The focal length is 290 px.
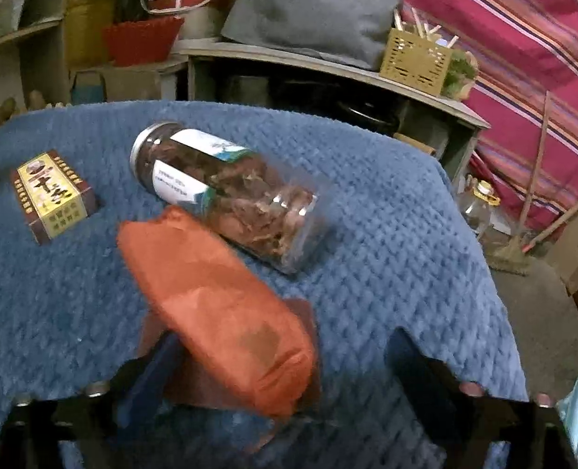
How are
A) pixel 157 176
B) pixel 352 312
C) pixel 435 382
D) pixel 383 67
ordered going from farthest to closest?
pixel 383 67 > pixel 157 176 > pixel 352 312 > pixel 435 382

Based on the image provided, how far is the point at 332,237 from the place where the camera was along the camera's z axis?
7.80 inches

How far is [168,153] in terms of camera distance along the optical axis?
0.574 ft

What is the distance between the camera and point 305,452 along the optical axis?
9.8cm

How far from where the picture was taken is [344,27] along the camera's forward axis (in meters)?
0.56

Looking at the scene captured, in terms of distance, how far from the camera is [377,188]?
254mm

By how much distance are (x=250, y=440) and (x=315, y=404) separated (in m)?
0.03

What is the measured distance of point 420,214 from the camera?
0.23m

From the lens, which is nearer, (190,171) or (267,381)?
(267,381)

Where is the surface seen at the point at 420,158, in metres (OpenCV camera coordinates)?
(0.167, -0.098, 0.330)

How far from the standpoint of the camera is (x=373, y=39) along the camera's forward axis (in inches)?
22.40

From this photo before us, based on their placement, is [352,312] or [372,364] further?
[352,312]

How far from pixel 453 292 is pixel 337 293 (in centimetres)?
8.6

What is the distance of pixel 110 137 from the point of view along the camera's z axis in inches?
10.39

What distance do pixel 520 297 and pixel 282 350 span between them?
1301 millimetres

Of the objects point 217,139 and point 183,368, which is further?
point 217,139

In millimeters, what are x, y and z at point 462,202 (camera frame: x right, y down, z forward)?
(628, -124, 908)

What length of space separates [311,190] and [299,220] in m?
0.02

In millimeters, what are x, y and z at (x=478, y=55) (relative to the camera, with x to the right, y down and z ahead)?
(692, -666, 728)

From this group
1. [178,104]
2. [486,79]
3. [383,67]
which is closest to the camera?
[178,104]

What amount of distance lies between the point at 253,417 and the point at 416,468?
0.08 m

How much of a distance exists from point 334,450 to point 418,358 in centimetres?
6.0

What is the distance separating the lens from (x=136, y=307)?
0.14m
